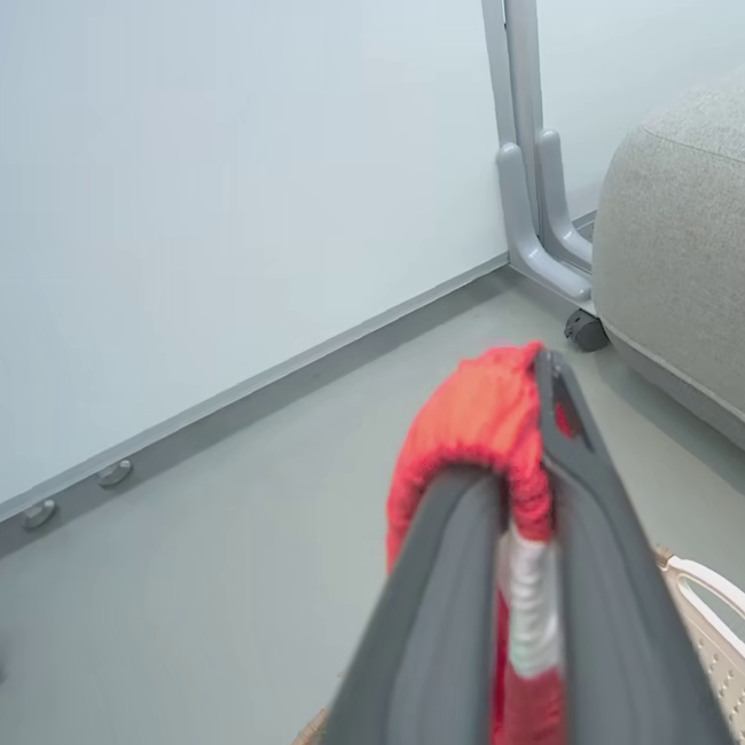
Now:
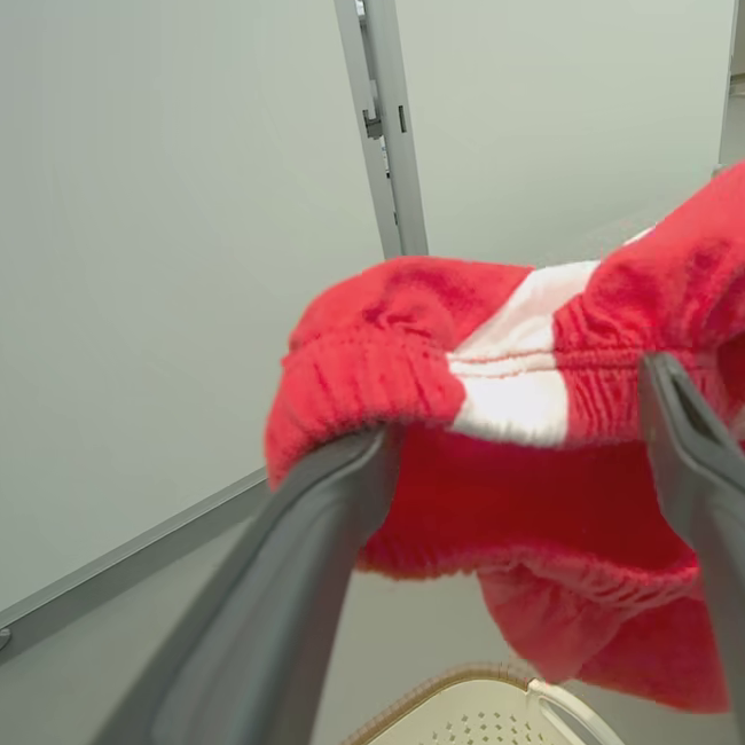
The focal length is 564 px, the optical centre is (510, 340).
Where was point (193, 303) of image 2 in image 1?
[296, 134]
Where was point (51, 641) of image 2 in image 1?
[168, 474]
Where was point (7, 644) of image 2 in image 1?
[128, 475]
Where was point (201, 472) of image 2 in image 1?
[306, 321]
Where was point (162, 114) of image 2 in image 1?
out of view
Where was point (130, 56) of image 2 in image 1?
out of view
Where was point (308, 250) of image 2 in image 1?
[417, 81]
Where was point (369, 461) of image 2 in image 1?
on the gripper
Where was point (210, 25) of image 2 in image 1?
out of view
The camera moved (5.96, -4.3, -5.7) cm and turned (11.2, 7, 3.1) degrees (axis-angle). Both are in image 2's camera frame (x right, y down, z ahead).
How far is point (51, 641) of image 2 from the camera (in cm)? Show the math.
Match in image 1: (168, 474)
Lens distortion: too large to triangulate
Depth by eye ≈ 61.2 cm
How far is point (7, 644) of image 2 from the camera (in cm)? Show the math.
Match in image 1: (128, 475)
Lens distortion: too large to triangulate
Depth by eye ≈ 61.1 cm
